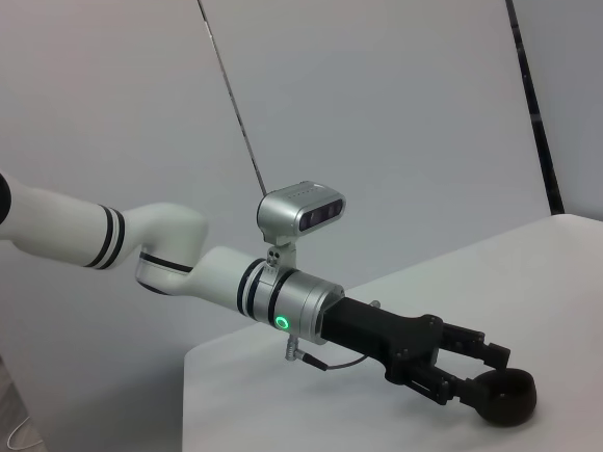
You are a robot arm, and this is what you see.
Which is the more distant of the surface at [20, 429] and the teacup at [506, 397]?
the surface at [20, 429]
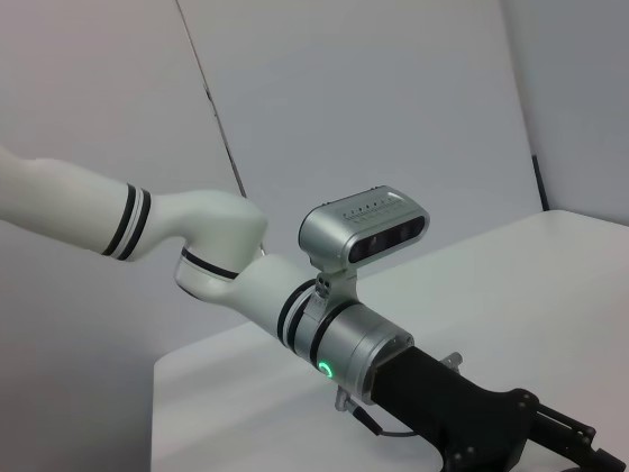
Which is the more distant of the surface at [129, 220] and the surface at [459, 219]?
the surface at [459, 219]
